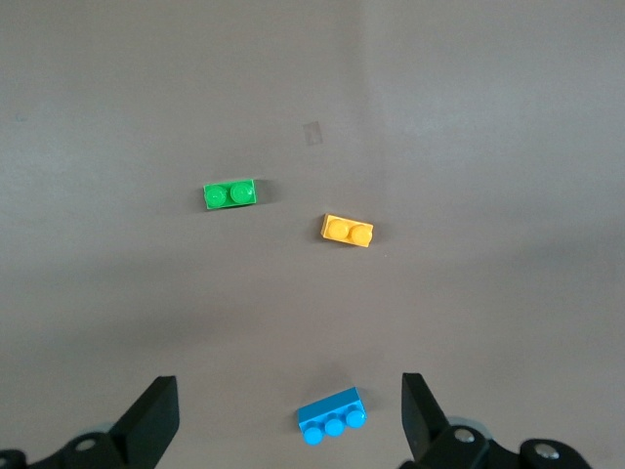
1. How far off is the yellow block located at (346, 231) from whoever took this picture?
49.3 centimeters.
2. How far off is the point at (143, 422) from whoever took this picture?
11.9 centimeters.
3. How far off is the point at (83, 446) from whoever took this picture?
10.3 centimeters.
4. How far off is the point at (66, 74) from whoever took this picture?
47.9 centimeters.
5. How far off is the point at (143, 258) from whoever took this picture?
51.8 centimeters.
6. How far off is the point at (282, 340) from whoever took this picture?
55.0 centimeters.
